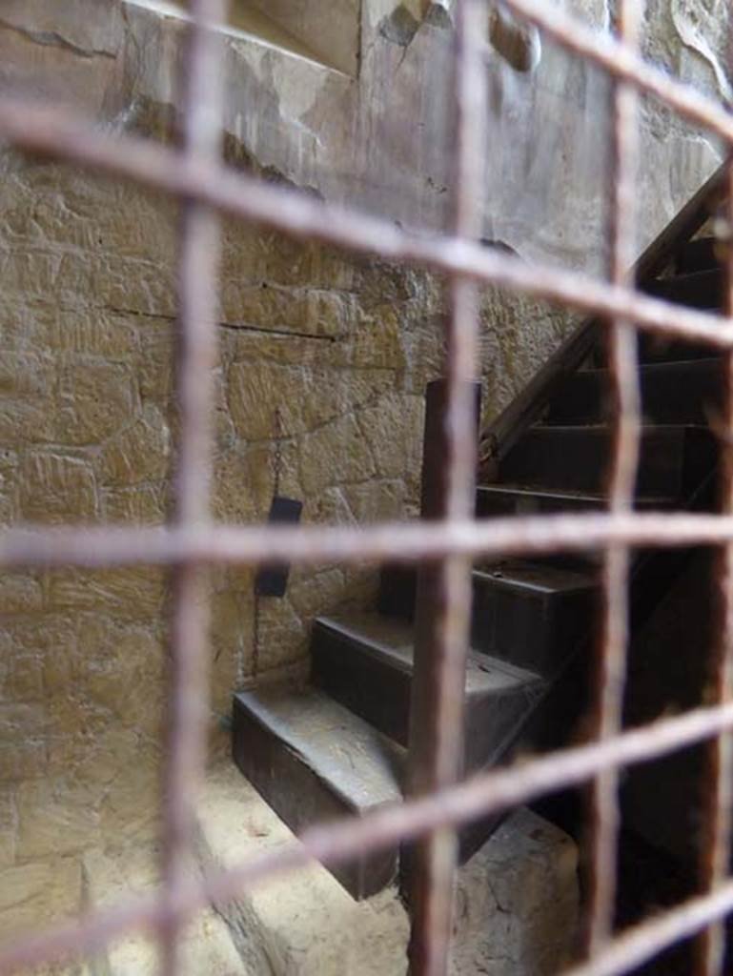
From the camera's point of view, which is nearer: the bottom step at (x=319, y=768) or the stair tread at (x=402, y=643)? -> the bottom step
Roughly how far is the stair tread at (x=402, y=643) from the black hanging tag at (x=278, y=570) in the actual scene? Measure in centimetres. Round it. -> Straight line: 40 cm.
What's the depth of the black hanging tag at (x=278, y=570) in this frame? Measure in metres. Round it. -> 2.27 m from the camera.
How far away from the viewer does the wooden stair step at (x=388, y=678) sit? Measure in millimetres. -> Estimated at 1987 mm.
